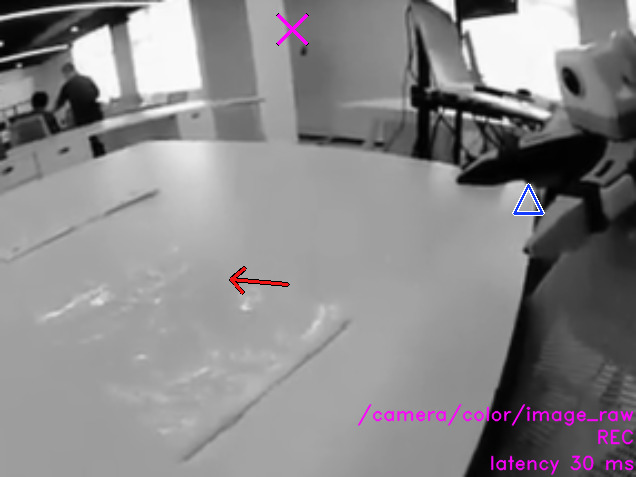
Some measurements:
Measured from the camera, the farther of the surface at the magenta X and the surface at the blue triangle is the surface at the magenta X.
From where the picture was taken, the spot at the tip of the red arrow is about 383 millimetres away.
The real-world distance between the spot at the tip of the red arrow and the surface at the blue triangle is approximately 548 millimetres.
